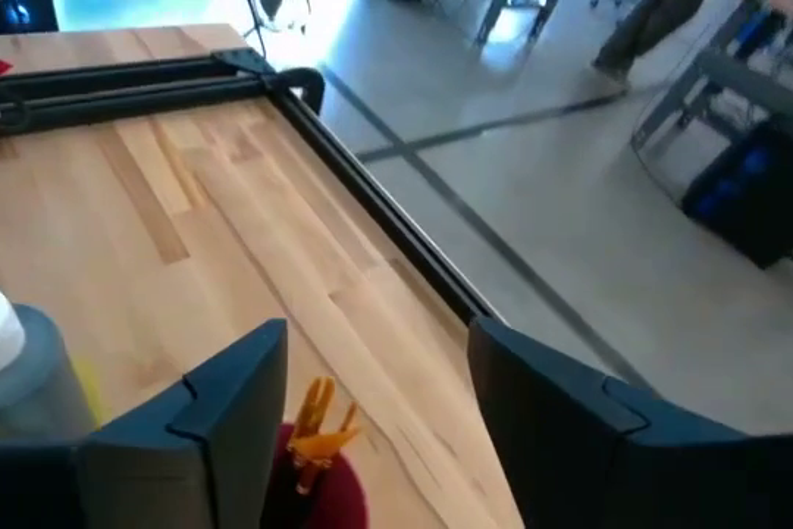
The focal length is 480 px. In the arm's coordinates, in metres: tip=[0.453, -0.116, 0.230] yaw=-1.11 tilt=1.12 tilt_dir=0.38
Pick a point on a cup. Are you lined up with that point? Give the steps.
Cup: at (316, 492)
Spot straight below the gripper: (314, 510)
Offset right in the picture ~ 0.000 m
Offset up in the picture ~ 0.007 m
Picture right, in the arm's axes = (cos(yaw), sin(yaw)) = (cos(-1.11), sin(-1.11)) = (0.445, -0.896)
Picture up, in the arm's axes = (-sin(yaw), cos(yaw)) = (0.896, 0.445)
Move = offset right * picture right + offset up * picture up = 0.000 * (0.445, -0.896) + 0.007 * (0.896, 0.445) = (0.006, 0.003) m
New position = tip + move = (0.453, -0.116) + (0.006, 0.003) = (0.459, -0.113) m
Distance to move = sqrt(0.006**2 + 0.003**2) = 0.007 m
Lined up (within 0.02 m)? 0.007 < 0.02, so yes
